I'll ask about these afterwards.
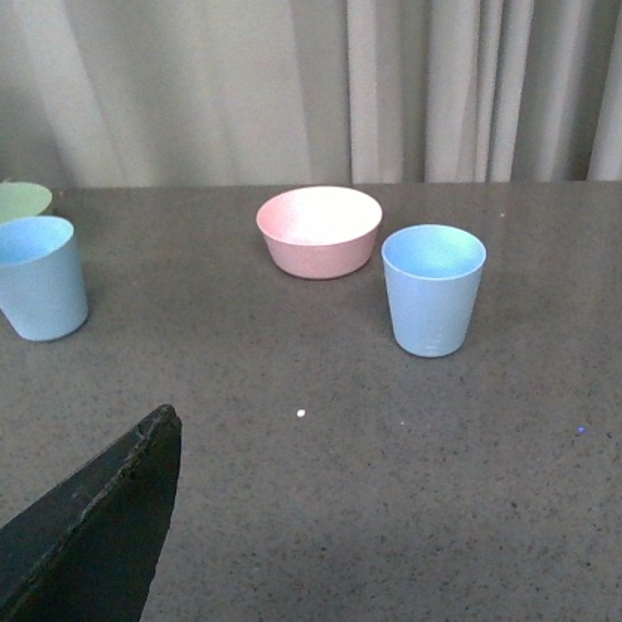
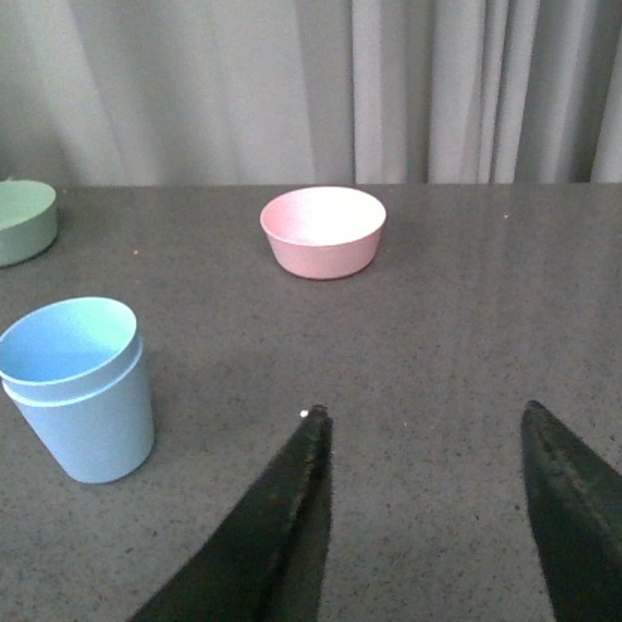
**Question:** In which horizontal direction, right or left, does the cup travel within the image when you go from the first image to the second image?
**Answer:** left

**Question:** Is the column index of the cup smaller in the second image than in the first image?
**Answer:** yes

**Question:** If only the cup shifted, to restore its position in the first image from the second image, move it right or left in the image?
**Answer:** right

